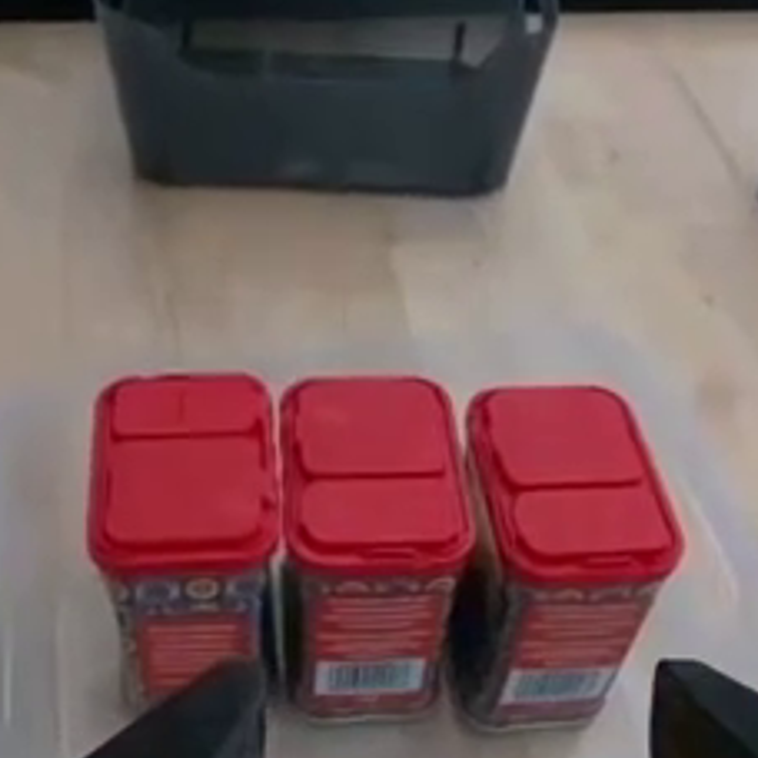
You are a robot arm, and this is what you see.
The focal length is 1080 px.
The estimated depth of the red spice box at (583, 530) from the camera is 0.27 metres.
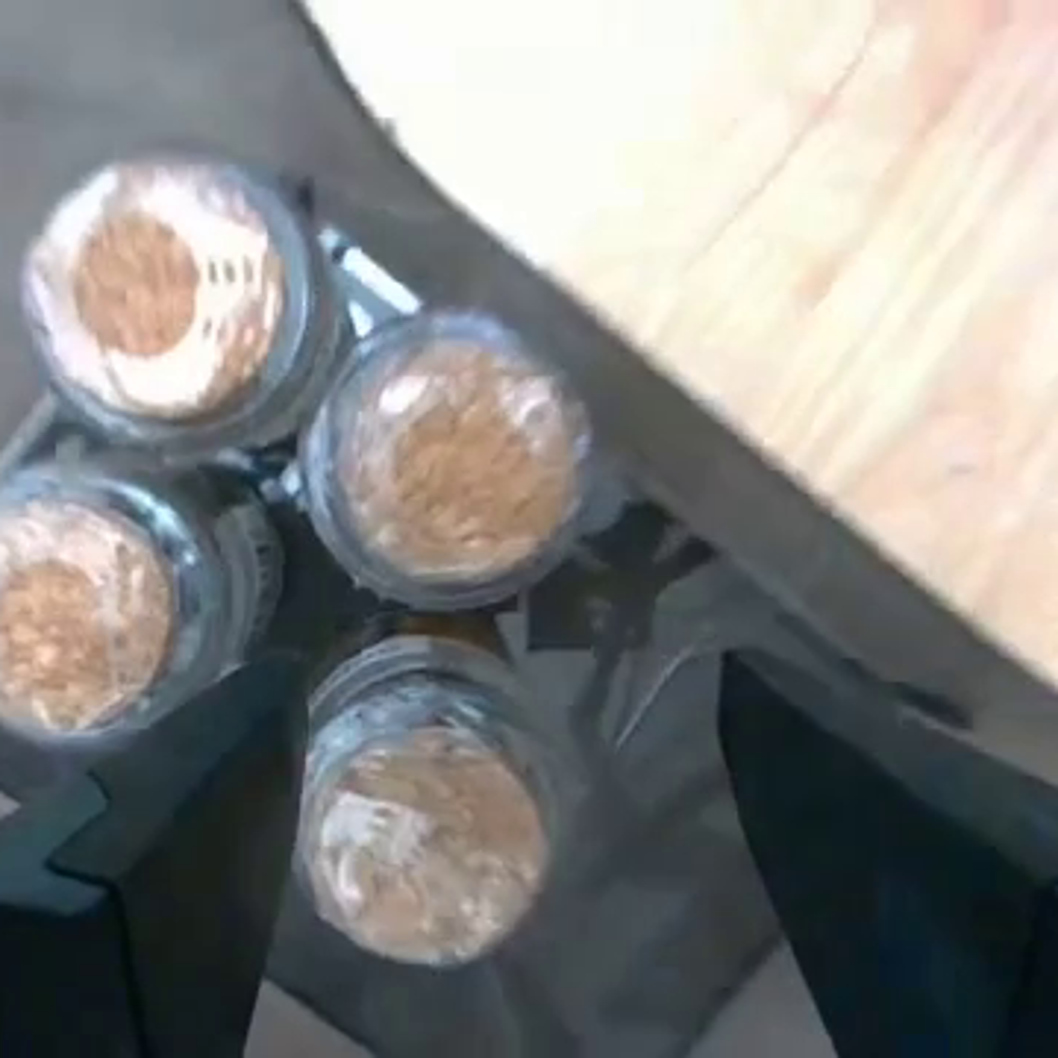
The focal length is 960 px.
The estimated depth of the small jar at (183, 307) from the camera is 0.11 metres.
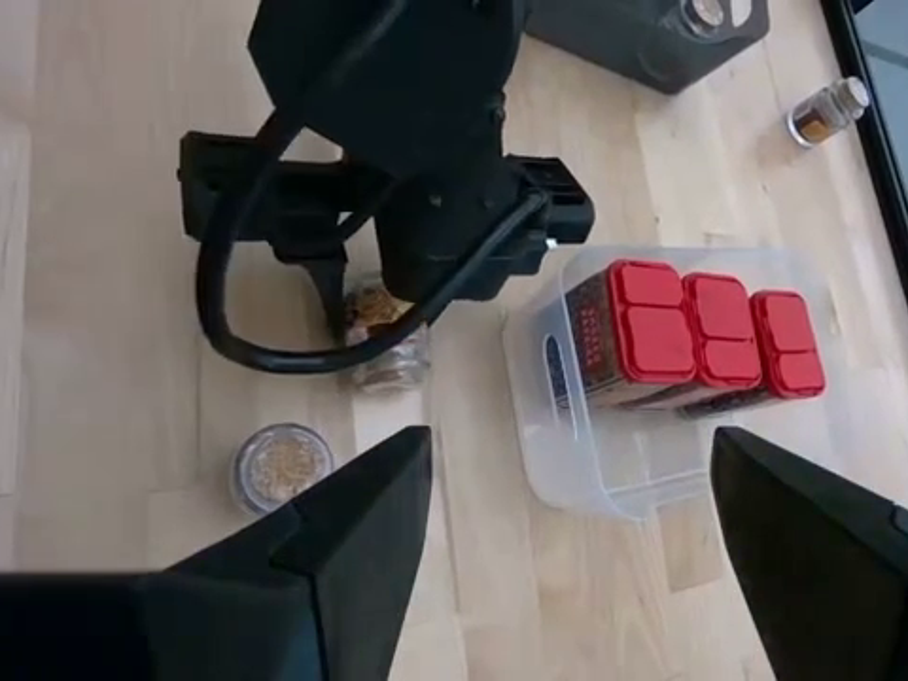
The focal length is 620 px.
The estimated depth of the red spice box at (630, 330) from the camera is 0.31 metres.
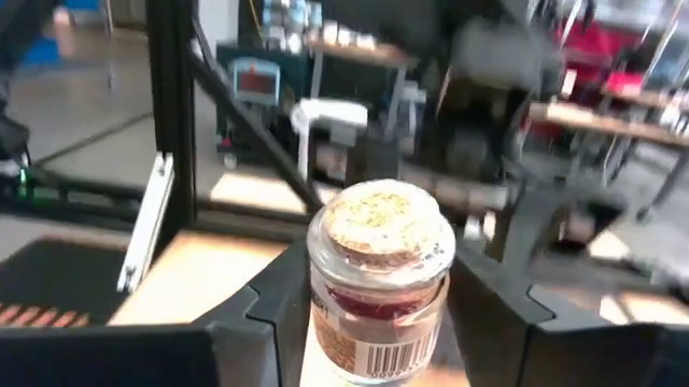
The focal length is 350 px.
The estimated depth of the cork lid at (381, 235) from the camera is 0.09 metres.
